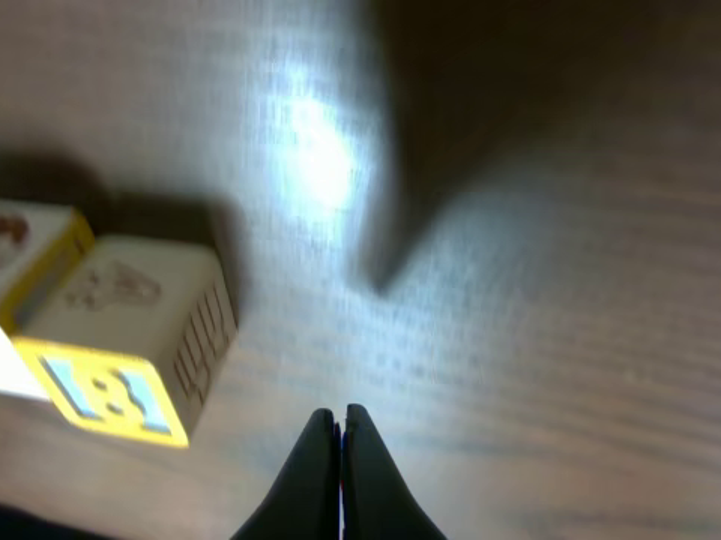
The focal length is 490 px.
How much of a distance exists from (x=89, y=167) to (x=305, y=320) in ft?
0.180

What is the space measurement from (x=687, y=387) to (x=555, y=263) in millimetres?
46

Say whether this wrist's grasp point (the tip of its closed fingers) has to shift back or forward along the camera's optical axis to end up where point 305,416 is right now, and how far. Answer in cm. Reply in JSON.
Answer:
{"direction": "forward", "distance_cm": 4.7}

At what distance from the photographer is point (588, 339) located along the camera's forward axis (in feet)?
0.334

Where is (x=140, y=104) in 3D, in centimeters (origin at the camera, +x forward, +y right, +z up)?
(8.0, -3.7, 2.8)

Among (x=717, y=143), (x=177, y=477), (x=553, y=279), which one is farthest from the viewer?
(x=177, y=477)

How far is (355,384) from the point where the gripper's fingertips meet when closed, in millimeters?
32

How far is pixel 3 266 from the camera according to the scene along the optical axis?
0.281 ft

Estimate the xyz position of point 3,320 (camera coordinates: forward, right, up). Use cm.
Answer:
(8.2, -6.3, -0.9)

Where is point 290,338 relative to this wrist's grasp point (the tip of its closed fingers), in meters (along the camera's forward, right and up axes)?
(0.023, -0.011, 0.018)

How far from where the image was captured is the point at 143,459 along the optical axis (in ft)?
0.614

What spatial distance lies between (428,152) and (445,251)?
21 millimetres

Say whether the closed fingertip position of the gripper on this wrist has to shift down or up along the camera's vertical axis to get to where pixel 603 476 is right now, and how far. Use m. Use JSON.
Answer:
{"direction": "down", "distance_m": 0.022}

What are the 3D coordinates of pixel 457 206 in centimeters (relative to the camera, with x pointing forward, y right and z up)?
(8.5, 1.6, 1.1)

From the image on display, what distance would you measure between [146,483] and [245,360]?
0.121m

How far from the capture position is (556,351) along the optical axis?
4.17 inches

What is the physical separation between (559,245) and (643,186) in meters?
0.016

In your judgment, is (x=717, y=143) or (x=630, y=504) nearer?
(x=717, y=143)

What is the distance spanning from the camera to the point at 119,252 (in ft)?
0.325

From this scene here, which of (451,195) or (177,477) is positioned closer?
(451,195)

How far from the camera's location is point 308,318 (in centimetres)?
11.2

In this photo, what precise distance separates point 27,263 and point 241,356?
0.182ft

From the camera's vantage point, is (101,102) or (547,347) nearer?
(101,102)

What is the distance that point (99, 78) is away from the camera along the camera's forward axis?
78mm

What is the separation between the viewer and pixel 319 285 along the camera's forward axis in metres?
0.104

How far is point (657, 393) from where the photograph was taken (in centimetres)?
11.0

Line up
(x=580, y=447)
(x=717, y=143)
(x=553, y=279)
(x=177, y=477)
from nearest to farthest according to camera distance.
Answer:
(x=717, y=143) < (x=553, y=279) < (x=580, y=447) < (x=177, y=477)
